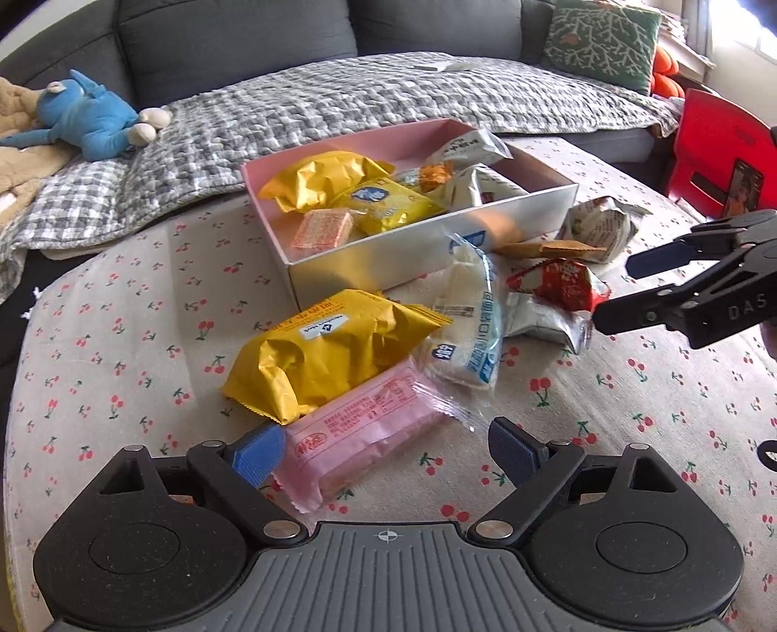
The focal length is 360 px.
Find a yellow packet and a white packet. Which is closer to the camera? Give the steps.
Yellow packet: at (335, 345), depth ~ 17.1 cm
White packet: at (608, 222), depth ~ 23.0 cm
Depths: 17.1 < 23.0
Closer to the camera: yellow packet
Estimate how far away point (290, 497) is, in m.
0.147
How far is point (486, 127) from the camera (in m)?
0.425
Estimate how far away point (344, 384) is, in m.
0.178
